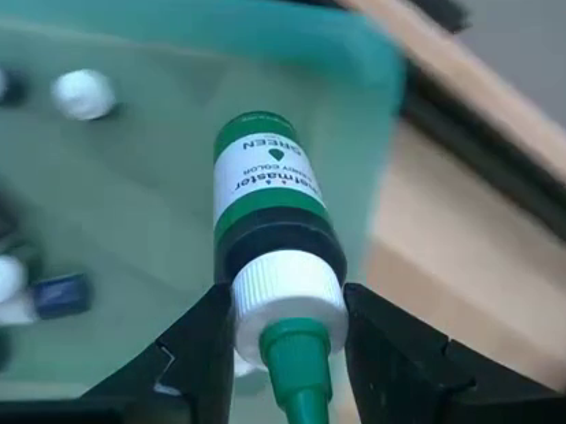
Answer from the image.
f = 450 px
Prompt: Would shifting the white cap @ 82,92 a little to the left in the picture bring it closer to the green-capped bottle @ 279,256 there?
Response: No.

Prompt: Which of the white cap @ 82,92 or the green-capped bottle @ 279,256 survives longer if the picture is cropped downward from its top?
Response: The green-capped bottle.

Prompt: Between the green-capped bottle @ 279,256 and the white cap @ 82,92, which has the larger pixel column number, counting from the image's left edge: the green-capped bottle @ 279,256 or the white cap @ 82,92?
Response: The green-capped bottle.

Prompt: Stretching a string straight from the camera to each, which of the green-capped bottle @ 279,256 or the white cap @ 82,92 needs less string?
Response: The green-capped bottle.

